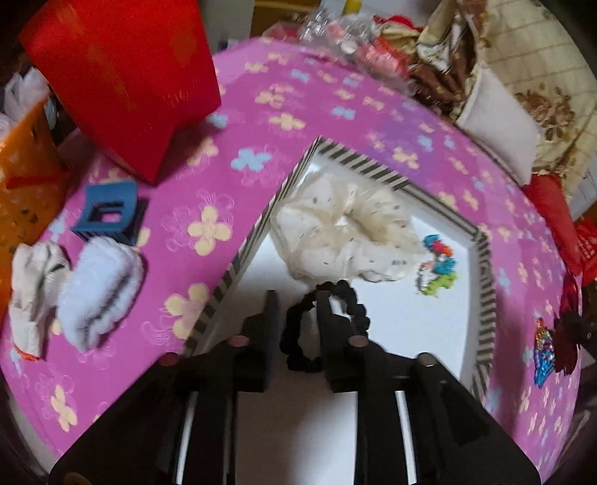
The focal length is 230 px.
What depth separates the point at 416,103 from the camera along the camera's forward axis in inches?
18.10

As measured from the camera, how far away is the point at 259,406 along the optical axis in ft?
0.400

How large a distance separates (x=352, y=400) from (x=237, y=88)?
427mm

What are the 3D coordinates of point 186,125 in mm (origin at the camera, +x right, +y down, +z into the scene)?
(-108, -117, 188)

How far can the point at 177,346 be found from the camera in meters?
0.132

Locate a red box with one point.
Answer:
[123, 82]

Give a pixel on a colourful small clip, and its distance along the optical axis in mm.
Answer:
[438,267], 191 mm

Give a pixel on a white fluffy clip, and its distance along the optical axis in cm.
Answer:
[101,291], 10.8 cm

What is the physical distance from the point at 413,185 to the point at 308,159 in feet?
0.361

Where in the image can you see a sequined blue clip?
(543, 353)

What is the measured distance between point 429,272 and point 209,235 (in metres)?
0.205

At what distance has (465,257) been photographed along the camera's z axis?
22.2cm

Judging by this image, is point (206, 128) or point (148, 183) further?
point (206, 128)

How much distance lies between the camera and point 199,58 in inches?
4.99

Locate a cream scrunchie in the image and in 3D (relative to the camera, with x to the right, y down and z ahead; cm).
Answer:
(343, 228), at (3.5, -1.1, 16.3)

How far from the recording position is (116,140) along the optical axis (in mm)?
114

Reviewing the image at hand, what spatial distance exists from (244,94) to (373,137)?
0.209m

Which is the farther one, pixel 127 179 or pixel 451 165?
pixel 451 165

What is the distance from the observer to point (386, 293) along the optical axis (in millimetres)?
180

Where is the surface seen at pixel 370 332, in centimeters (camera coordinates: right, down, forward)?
(5.8, 6.9, 16.2)

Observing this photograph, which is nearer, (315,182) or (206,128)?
(315,182)

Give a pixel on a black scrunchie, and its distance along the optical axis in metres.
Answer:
(291, 335), 0.146 metres

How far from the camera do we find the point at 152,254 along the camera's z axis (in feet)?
0.520
